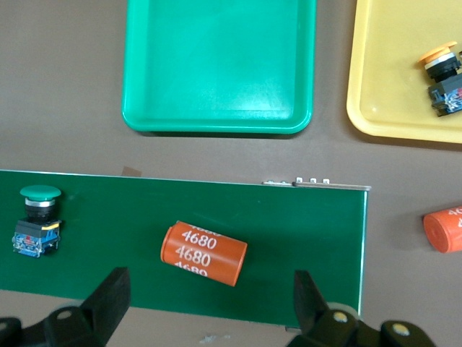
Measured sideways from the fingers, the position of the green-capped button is 0.22 m to the left.
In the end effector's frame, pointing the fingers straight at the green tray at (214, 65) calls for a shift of 0.01 m to the left and 0.18 m up.
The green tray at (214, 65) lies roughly 0.31 m from the fingertips.
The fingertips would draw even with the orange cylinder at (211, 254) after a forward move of 0.07 m.
